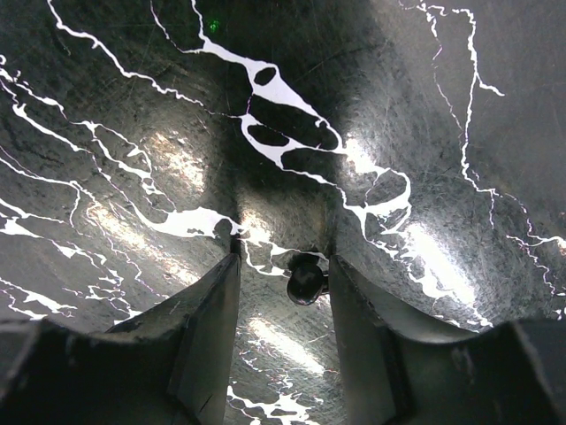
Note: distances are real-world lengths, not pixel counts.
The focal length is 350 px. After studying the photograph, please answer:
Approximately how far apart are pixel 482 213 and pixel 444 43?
72mm

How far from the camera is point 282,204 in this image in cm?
13.6

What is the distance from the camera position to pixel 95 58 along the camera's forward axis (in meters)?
0.104

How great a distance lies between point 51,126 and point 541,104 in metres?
0.167

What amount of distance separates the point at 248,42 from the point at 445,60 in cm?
6.2

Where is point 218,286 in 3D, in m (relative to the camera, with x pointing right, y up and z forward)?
(-0.021, -0.022, 0.107)

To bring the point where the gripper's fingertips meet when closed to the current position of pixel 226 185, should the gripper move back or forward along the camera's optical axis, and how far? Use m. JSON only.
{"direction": "back", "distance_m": 0.019}

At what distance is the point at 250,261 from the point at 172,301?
2.36 inches

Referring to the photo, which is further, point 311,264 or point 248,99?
point 311,264

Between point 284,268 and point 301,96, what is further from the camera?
point 284,268

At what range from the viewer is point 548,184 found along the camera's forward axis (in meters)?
0.137

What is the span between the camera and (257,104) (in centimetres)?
11.4

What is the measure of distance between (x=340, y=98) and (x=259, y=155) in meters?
0.034

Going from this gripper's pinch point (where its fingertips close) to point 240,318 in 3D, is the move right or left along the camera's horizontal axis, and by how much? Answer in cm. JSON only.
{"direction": "left", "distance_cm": 2.1}

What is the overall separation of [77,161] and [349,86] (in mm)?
98

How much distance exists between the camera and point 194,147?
4.79 inches

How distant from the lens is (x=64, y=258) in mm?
147

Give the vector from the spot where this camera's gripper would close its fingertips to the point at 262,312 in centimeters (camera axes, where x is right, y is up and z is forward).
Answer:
(-1.0, -2.8, 2.2)

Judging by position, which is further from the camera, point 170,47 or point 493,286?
point 493,286

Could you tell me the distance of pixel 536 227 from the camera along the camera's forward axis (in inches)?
5.84

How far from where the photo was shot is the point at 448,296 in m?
0.171

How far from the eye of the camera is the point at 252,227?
0.466ft

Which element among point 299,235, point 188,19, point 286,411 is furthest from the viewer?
point 286,411

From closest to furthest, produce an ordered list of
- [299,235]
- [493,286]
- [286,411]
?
[299,235]
[493,286]
[286,411]

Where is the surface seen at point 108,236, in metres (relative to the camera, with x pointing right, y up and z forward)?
(-0.073, -0.008, 0.142)

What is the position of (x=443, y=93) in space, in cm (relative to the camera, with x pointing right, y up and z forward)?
(5.2, 4.1, 11.4)

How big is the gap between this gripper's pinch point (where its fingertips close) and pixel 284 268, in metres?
0.008
